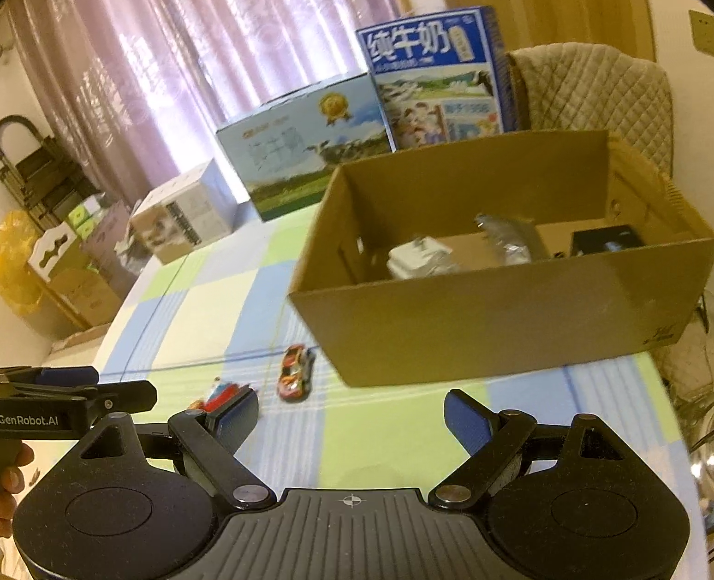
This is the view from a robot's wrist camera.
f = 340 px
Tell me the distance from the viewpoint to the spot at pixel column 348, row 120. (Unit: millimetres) ~517 mm
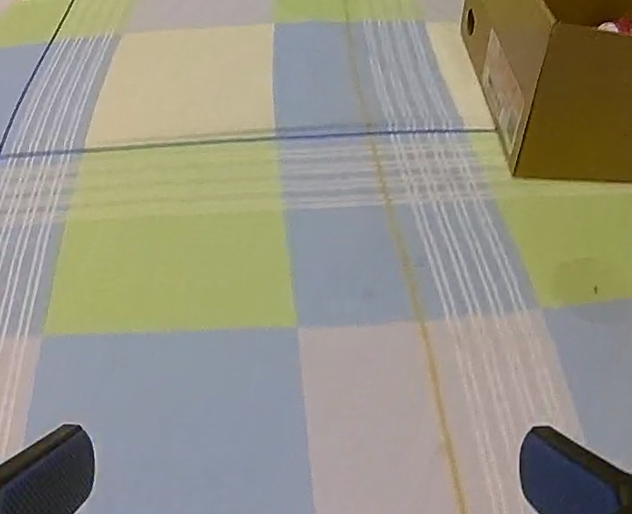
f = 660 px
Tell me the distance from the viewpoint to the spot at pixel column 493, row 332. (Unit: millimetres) ~362 mm
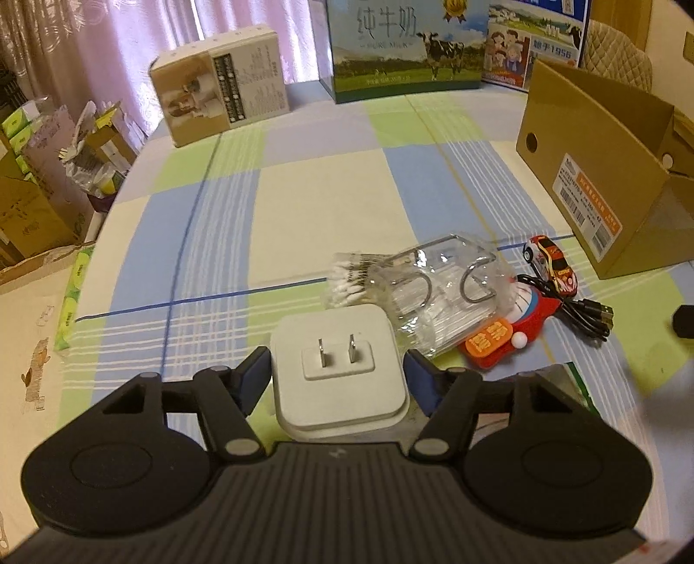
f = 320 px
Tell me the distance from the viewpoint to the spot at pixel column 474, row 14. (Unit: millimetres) ~346 mm
